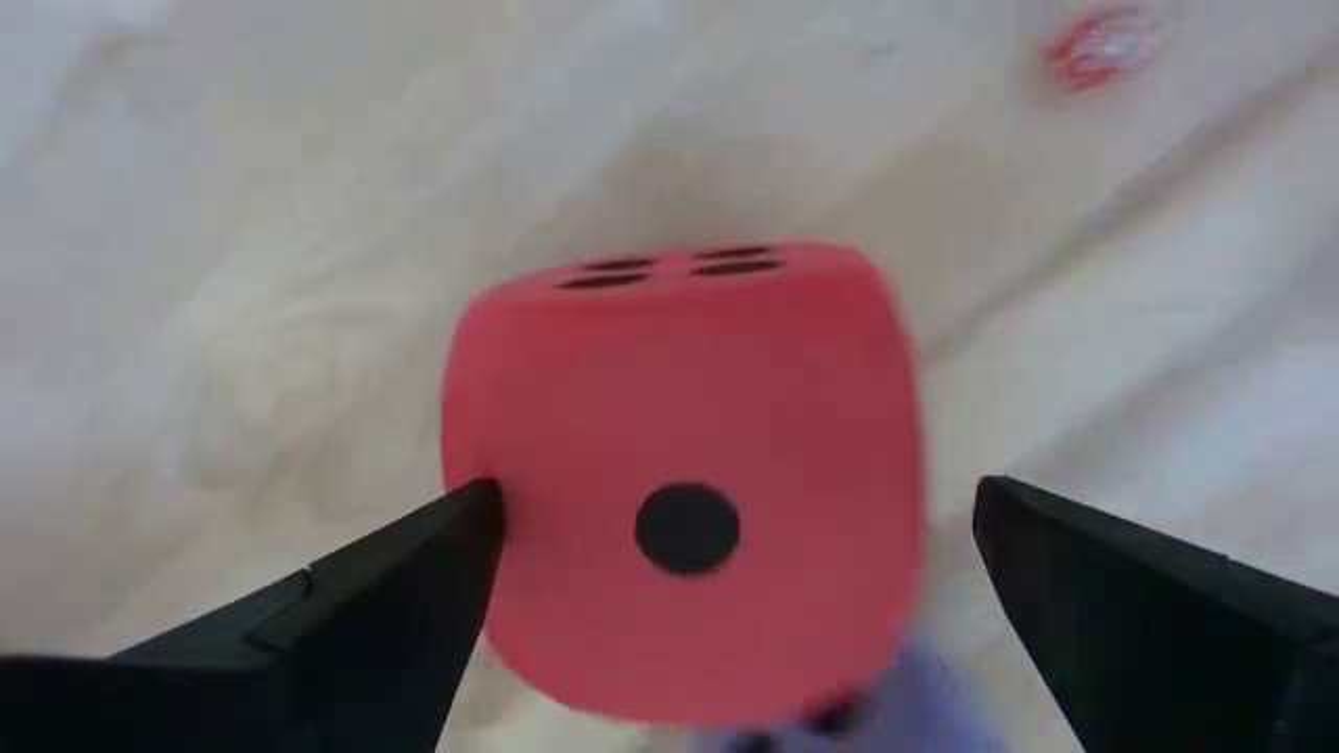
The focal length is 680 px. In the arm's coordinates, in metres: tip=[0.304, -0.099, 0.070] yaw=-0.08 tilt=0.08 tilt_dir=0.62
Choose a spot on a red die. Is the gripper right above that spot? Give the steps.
Red die: pixel (685, 513)
Going straight down, the gripper lands at: (737, 502)
Gap right in the image ≈ -0.009 m
Gap up in the image ≈ 0.002 m
Image right, in the arm's axes = (cos(yaw), sin(yaw)) = (cos(-0.08), sin(-0.08)) = (0.997, -0.080)
Image up, in the arm's axes = (-sin(yaw), cos(yaw)) = (0.080, 0.997)
Move = gap right × image right + gap up × image up = -0.009 × (0.997, -0.080) + 0.002 × (0.080, 0.997) = (-0.009, 0.003) m
New position = tip + move = (0.304, -0.099) + (-0.009, 0.003) = (0.295, -0.096) m
Length of the move = √((-0.009)² + 0.003²) = 0.009 m
Lined up (within 0.02 m)? 0.009 < 0.02, so yes
